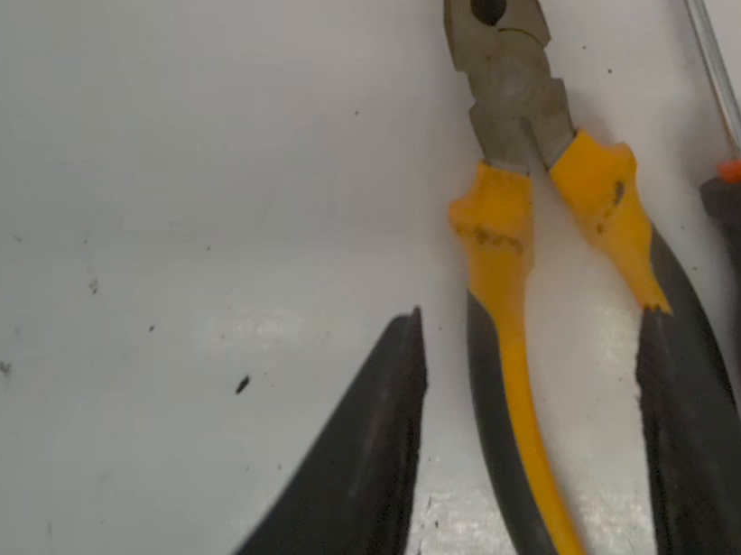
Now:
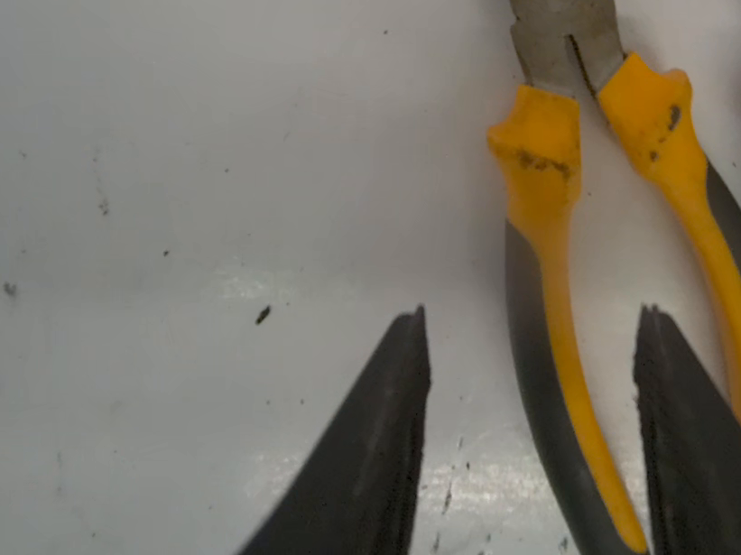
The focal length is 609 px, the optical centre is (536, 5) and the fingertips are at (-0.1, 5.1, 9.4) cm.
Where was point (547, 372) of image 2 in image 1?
[504, 435]
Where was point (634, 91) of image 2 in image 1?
[583, 168]
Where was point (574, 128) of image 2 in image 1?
[527, 204]
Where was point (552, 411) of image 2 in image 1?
[510, 472]
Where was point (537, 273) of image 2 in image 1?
[495, 340]
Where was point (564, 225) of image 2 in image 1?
[520, 294]
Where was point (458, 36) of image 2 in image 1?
[421, 115]
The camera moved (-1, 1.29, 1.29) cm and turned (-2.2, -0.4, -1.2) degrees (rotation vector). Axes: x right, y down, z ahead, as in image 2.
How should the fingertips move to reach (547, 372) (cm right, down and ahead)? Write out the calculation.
Same point in image 1: (504, 435)
Lens distortion: small
Without the rotation = (504, 435) rotated by (2.2, 0.4, 1.2) degrees = (501, 400)
Disparity in x = 501 - 547 = -46 px
Pixels from centre = 501 - 536 = -35 px
Depth = (focal length * move right - pixels from centre * move ahead) / disparity = (609 * (-1) - (-35) * 1.29) / (-46) = (-609 - (-45.15)) / (-46) = -563.85 / (-46) = 12.3 cm
Right of the camera ≈ 0.2 cm
Down from the camera ≈ 7.0 cm
Offset = (right, down, depth) - fingertips = (0.2, 7.0, 12.3) - (-0.1, 5.1, 9.4) = (0.3, 1.9, 2.9) cm
Between the fingers? no
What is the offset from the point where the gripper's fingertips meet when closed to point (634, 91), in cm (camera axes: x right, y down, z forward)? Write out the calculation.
Same point in image 1: (583, 168)
Lens distortion: small, but non-square pixels can throw off triangulation
Estimated depth ≈ 12.8 cm
Right of the camera = (x - centre x) * depth / focal length = (634 - 536) * 12.8 / 609 = 2.1 cm
Down from the camera = (y - centre y) * depth / focal length = (91 - 5) * 12.8 / 609 = 1.8 cm
Offset = (right, down, depth) - fingertips = (2.1, 1.8, 12.8) - (-0.1, 5.1, 9.4) = (2.2, -3.3, 3.4) cm
Between the fingers? no
